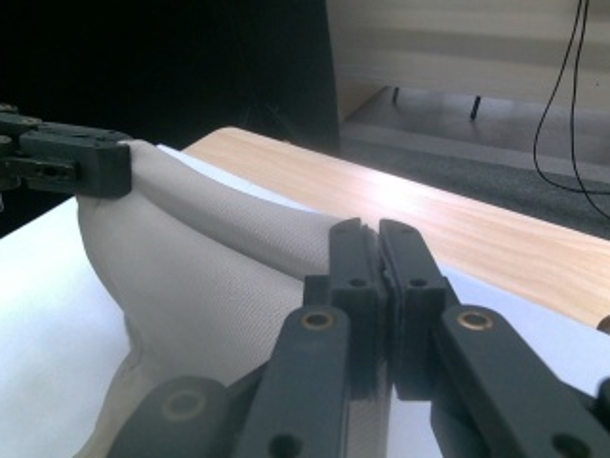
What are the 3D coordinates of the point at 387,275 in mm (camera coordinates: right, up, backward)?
(18, -10, -87)

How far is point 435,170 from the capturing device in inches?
60.04

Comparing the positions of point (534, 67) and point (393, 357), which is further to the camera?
point (534, 67)

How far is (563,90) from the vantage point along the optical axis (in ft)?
3.883

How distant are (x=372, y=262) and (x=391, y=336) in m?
0.017

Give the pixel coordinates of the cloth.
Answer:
[204, 277]

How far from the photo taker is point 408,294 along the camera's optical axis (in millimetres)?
75

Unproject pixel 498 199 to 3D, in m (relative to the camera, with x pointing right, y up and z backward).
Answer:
(0.642, 0.097, -1.331)

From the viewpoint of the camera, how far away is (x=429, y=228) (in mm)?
367

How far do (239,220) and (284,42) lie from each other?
1190 mm

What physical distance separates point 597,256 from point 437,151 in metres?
1.384

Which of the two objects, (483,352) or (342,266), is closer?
(483,352)

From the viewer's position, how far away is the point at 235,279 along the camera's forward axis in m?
0.139

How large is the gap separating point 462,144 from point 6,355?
5.259ft

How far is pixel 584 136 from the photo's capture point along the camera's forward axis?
1.469m

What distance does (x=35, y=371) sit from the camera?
0.317 meters

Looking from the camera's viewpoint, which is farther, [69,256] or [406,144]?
[406,144]

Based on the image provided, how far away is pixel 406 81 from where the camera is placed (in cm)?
147.3
